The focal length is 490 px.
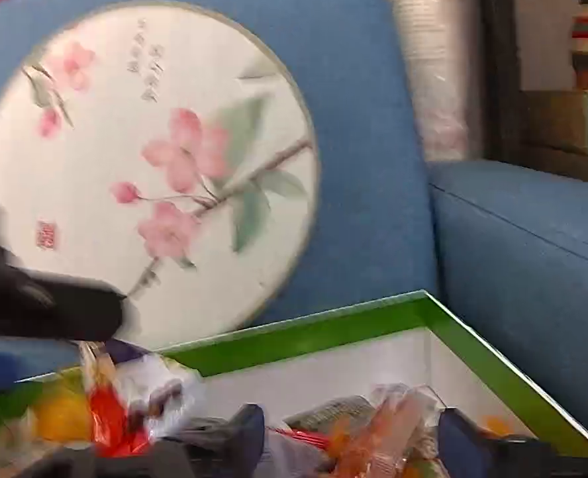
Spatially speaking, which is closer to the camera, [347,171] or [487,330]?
[487,330]

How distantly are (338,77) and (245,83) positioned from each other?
0.067m

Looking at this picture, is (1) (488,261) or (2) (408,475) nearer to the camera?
(2) (408,475)

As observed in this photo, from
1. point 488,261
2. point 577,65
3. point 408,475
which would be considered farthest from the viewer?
point 577,65

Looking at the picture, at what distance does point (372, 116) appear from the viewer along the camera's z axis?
30.1 centimetres

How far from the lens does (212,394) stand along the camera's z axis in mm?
275

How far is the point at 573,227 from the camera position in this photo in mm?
199

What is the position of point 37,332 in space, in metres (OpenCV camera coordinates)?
(-0.066, 0.022, 0.113)

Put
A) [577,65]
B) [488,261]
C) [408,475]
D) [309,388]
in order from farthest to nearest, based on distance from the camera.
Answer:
[577,65]
[309,388]
[488,261]
[408,475]

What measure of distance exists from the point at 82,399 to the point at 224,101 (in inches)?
6.87

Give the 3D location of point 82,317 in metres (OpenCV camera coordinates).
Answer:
(-0.057, 0.019, 0.122)

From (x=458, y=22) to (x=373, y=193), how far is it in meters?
0.174

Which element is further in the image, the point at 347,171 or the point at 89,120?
the point at 347,171

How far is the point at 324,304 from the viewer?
11.39 inches

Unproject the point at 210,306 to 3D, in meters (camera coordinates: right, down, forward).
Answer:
(-0.048, 0.038, 0.275)

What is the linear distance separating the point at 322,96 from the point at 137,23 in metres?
0.121

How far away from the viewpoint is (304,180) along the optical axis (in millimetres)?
274

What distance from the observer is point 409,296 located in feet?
0.923

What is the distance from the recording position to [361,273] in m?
0.293

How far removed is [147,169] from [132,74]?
2.18 inches

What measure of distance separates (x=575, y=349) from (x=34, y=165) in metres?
0.296

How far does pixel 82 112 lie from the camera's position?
0.258m

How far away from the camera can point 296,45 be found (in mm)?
302
